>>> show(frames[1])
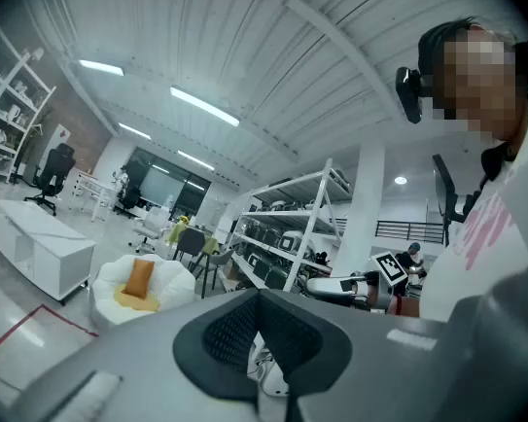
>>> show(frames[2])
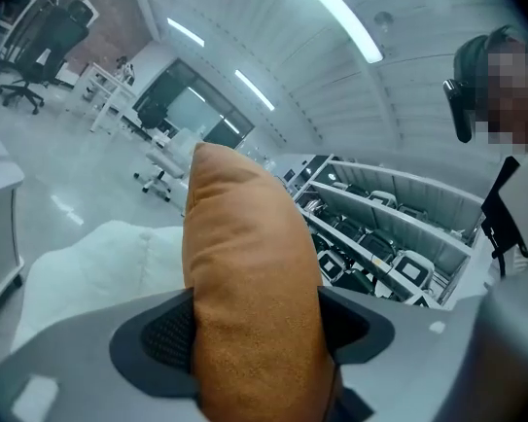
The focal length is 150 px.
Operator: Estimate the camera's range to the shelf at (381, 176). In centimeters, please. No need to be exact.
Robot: Around 140 cm.
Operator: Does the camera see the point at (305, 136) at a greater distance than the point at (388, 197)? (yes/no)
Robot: Yes
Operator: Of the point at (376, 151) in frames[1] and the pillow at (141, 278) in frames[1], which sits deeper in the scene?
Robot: The point at (376, 151) in frames[1], by depth.
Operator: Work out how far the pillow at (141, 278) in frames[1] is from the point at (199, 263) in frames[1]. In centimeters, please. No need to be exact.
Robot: About 93 cm, straight-line.
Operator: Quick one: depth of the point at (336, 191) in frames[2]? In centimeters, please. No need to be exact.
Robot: Estimated at 162 cm.
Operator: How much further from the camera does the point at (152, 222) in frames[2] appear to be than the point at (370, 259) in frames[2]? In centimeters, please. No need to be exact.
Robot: My estimate is 16 cm.
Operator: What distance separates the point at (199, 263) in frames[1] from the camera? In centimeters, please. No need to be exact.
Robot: Looks like 181 cm.
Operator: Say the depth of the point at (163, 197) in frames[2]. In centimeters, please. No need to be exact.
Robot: About 159 cm.
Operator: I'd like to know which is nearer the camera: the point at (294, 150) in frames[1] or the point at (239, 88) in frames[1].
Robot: It looks like the point at (239, 88) in frames[1] is nearer.
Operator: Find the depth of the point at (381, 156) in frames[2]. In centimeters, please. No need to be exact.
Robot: Its depth is about 229 cm.
